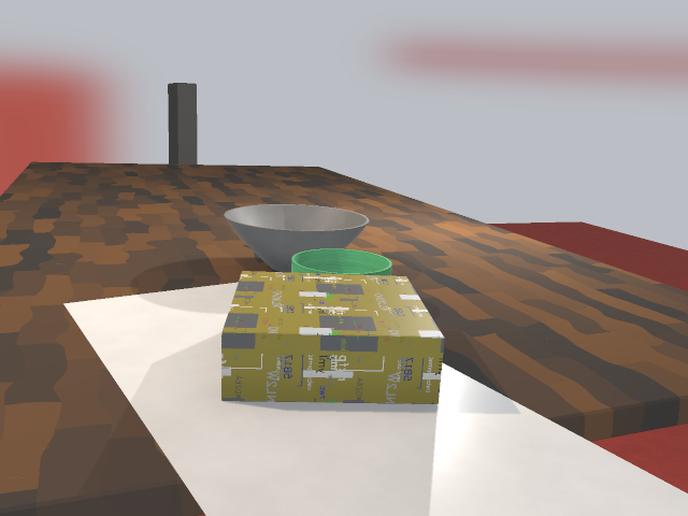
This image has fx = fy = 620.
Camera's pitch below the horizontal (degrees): 14
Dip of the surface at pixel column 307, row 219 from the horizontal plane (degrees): 51
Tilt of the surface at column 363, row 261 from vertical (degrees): 2
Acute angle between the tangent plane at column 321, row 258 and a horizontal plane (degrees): 88
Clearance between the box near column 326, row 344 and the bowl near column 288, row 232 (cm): 14
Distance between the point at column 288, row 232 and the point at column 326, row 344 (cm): 33
